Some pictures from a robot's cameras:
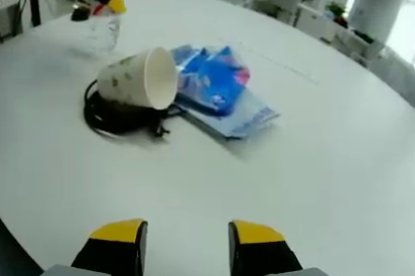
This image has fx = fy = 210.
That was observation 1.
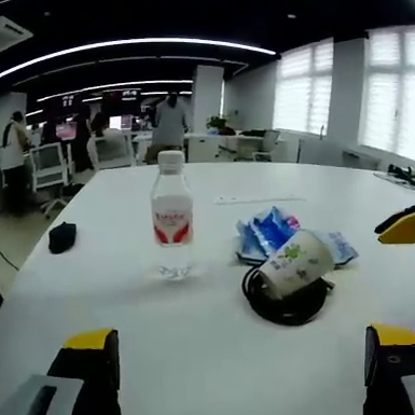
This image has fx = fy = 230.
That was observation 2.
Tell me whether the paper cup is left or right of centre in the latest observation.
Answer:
right
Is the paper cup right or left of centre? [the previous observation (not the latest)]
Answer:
left
